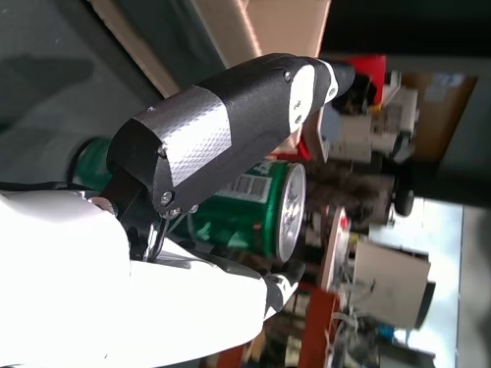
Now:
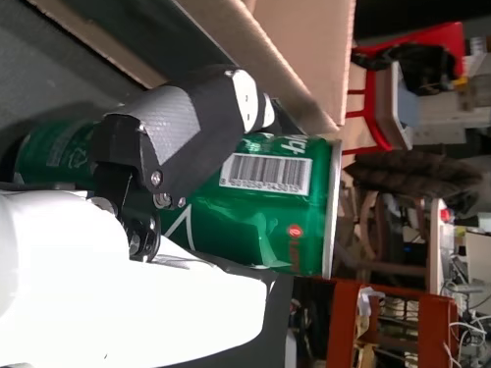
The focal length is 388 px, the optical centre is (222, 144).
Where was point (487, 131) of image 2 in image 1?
[389, 155]
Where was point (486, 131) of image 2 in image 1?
[388, 155]
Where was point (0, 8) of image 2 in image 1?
[78, 18]
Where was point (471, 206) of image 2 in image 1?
[366, 218]
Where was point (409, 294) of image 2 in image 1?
[303, 288]
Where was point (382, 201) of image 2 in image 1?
hidden
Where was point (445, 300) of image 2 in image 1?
[331, 295]
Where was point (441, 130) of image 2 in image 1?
[352, 147]
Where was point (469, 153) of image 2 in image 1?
[372, 171]
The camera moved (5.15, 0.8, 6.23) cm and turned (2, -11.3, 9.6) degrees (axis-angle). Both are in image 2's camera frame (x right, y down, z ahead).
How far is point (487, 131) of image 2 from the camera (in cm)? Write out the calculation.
In image 1: (389, 155)
Lens distortion: small
Without the rotation = (389, 155) rotated by (-2, 11.3, -9.6) degrees = (490, 132)
Disparity in x = 490 − 487 = 3 px, too small to triangulate
Estimated depth ≈ 355.6 cm
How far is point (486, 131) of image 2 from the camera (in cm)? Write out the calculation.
In image 1: (388, 155)
Lens distortion: small
Without the rotation = (388, 155) rotated by (-2, 11.3, -9.6) degrees = (489, 133)
Disparity in x = 489 − 486 = 3 px, too small to triangulate
Estimated depth ≈ 356.0 cm
